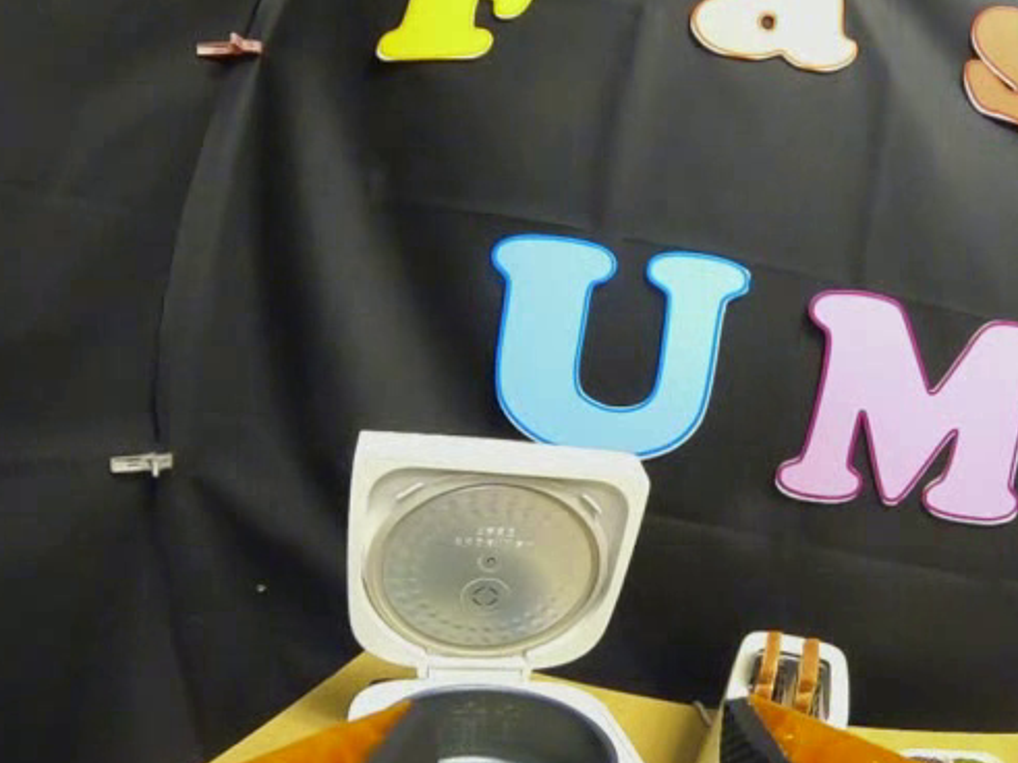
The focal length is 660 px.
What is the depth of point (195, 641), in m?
0.94
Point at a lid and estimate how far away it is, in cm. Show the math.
Location: (490, 517)
Edges: (348, 548), (627, 567)
Apparent size = √((627 - 348)² + (567 - 548)²) = 280 px
Real size ≈ 23.9 cm
Depth = focal length · real size / apparent size = 660 · 23.9 / 280 = 56.3 cm
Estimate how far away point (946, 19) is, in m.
0.69
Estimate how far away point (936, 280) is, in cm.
74.6
